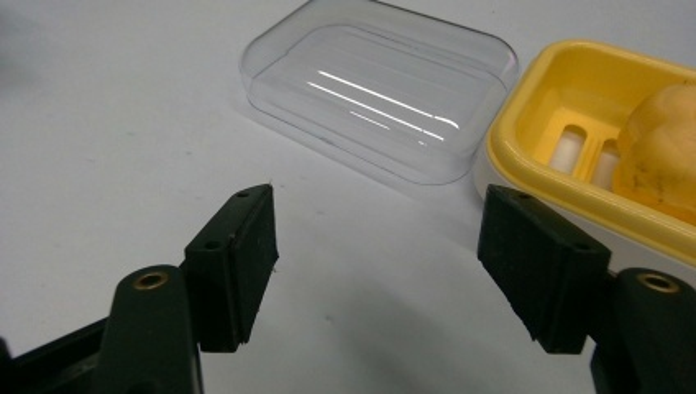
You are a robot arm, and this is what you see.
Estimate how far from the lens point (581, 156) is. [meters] In camera coordinates, point (581, 156) has a depth of 0.156 m.
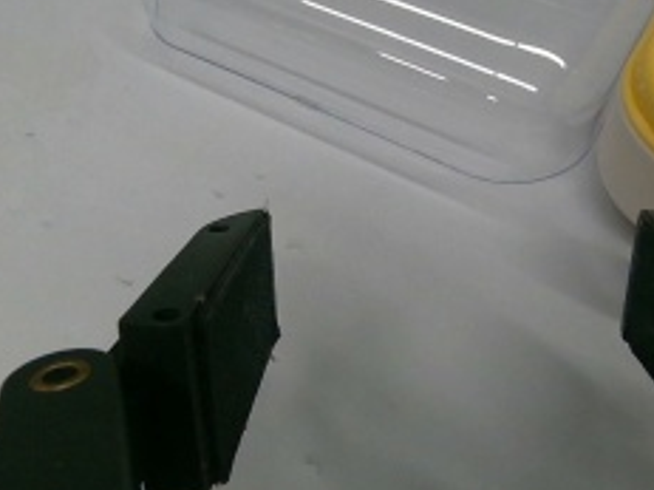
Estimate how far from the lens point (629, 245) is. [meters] In camera coordinates, point (629, 245) has a depth of 0.123 m.
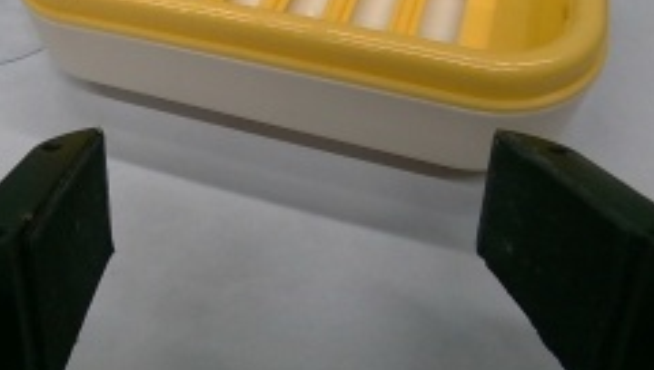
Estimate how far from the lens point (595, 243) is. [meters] In camera coordinates, point (595, 243) has a depth of 0.076 m.
